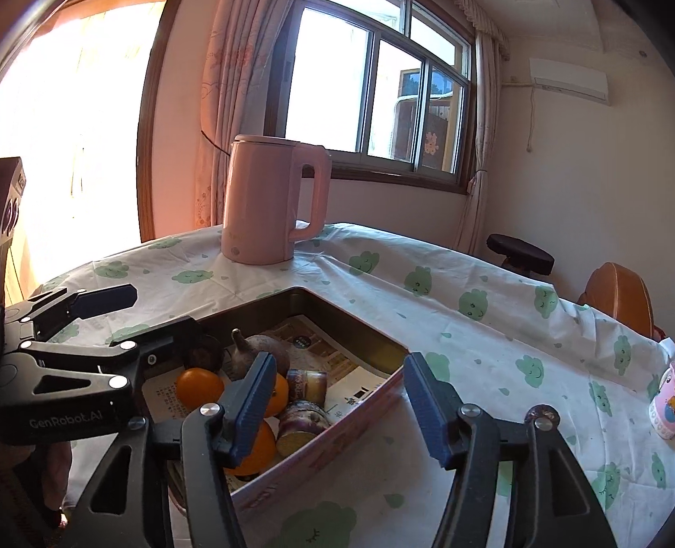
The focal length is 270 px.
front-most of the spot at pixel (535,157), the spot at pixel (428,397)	the spot at pixel (428,397)
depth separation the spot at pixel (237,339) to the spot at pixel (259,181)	0.208 m
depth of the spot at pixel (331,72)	1.135 m
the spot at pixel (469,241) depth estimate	2.116 m
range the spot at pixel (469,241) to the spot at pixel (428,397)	2.347 m
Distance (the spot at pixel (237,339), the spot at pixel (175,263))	0.297 m
